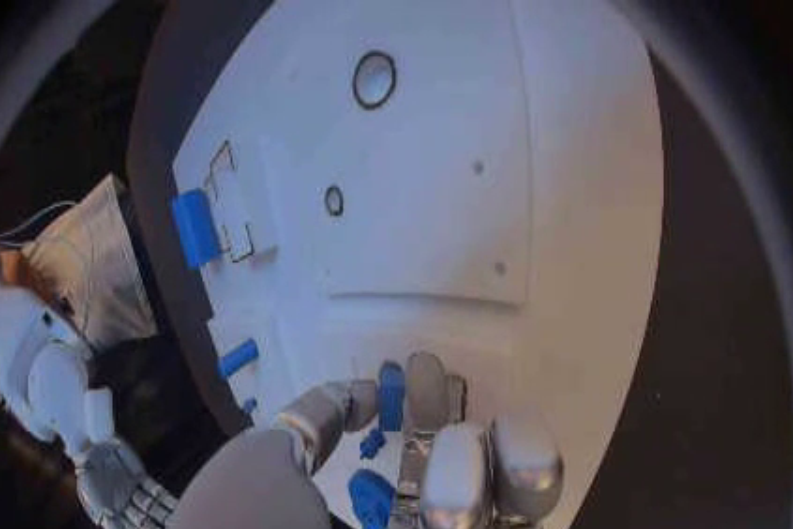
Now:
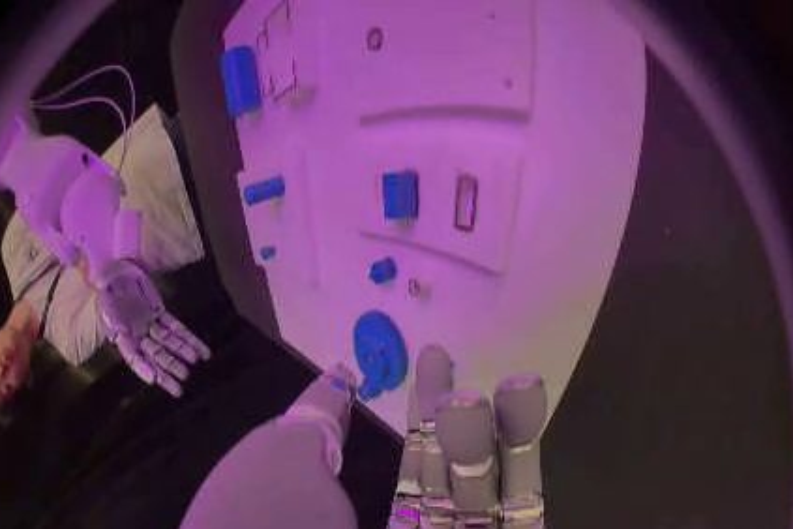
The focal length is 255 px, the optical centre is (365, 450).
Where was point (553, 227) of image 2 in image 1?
[547, 415]
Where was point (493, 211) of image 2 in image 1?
[484, 403]
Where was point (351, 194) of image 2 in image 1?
[330, 369]
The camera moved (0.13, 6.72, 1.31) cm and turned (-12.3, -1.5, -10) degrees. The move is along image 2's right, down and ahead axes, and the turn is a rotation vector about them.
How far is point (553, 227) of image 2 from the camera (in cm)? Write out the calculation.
In image 1: (547, 415)
Lens distortion: too large to triangulate
Depth ≈ 8.4 cm
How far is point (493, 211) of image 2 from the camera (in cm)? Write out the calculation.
In image 1: (484, 403)
Lens distortion: too large to triangulate
Depth ≈ 10.0 cm
